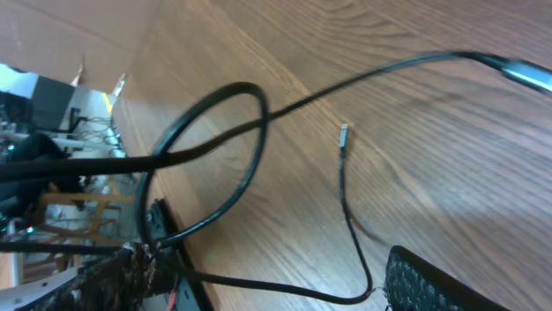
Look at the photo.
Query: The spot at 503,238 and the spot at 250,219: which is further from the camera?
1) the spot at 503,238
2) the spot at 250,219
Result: 2) the spot at 250,219
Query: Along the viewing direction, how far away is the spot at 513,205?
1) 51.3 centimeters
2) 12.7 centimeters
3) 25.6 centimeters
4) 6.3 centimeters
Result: 3) 25.6 centimeters
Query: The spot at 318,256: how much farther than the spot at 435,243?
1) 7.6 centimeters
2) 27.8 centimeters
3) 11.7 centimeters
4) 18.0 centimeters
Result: 1) 7.6 centimeters
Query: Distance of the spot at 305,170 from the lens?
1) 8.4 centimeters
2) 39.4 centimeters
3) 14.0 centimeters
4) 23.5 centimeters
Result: 2) 39.4 centimeters
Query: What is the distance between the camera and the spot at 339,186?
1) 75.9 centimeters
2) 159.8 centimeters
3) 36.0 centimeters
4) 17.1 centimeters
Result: 3) 36.0 centimeters
